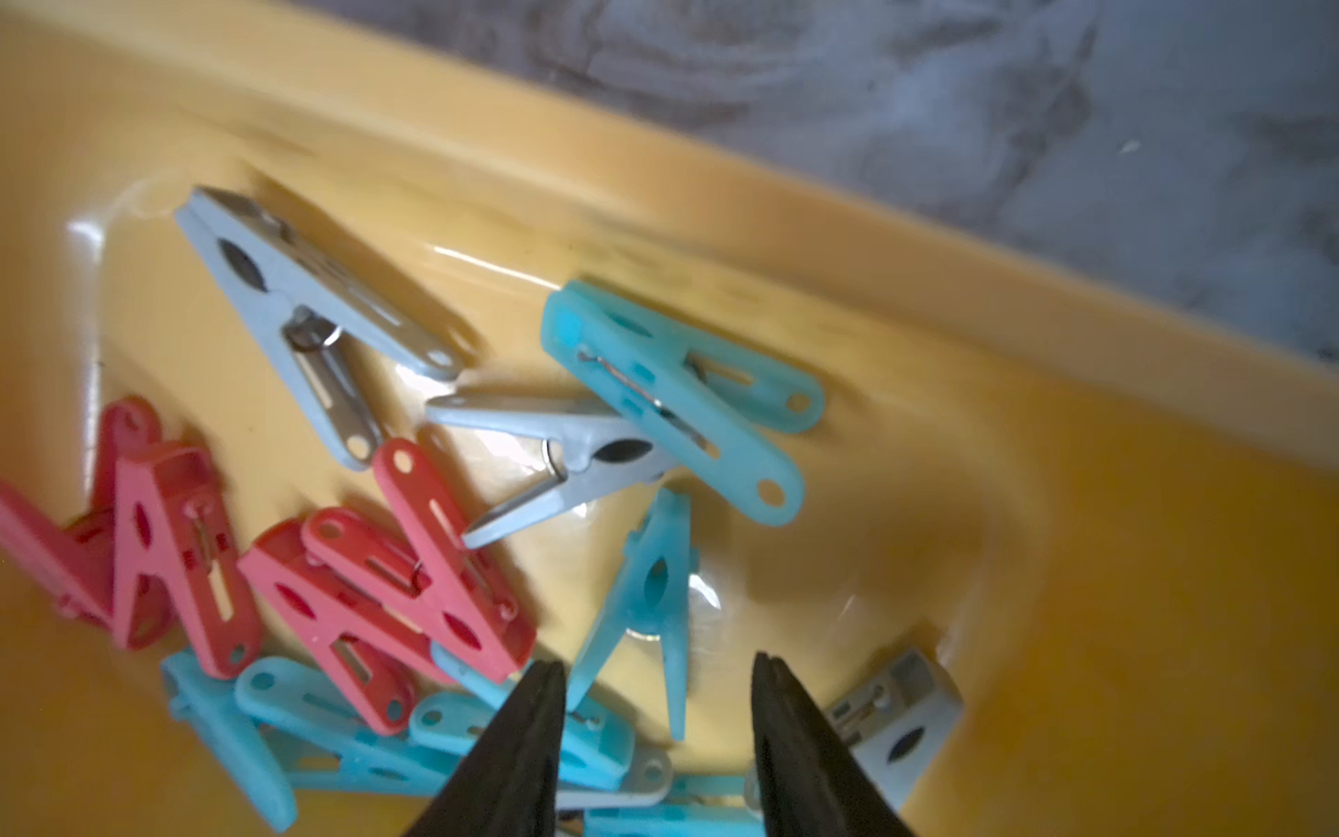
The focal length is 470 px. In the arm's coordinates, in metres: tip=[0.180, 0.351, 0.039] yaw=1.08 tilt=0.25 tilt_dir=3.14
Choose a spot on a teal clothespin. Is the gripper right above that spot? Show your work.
Teal clothespin: at (649, 594)
Going straight down, the gripper lands at: (669, 644)
Error right in the picture ≈ -0.004 m
Error up in the picture ≈ 0.012 m
Picture right, in the arm's axes = (cos(yaw), sin(yaw)) = (cos(1.08), sin(1.08)) = (0.471, 0.882)
Picture up, in the arm's axes = (-sin(yaw), cos(yaw)) = (-0.882, 0.471)
Move = error right * picture right + error up * picture up = -0.004 * (0.471, 0.882) + 0.012 * (-0.882, 0.471) = (-0.012, 0.002) m
Target = tip + move = (0.180, 0.351) + (-0.012, 0.002) = (0.168, 0.353) m
Length of the move = sqrt((-0.012)^2 + 0.002^2) = 0.012 m
Lined up (within 0.02 m)? 0.012 < 0.02, so yes
